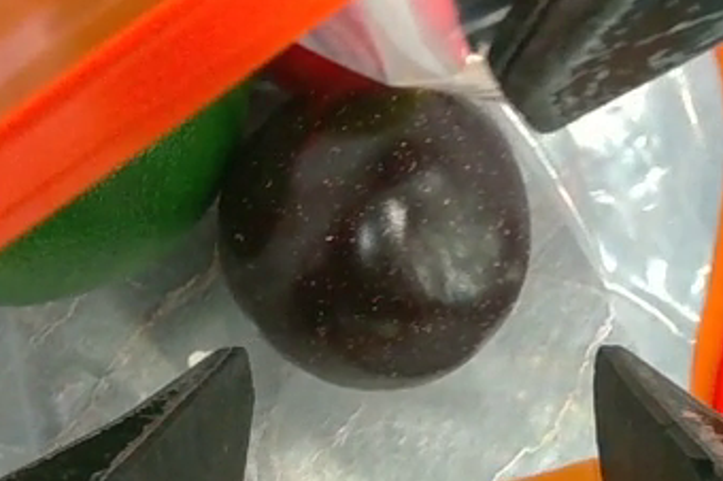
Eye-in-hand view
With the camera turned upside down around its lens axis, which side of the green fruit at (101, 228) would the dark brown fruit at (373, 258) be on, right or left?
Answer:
Left.
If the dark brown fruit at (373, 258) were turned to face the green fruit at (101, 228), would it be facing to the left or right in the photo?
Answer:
Left.
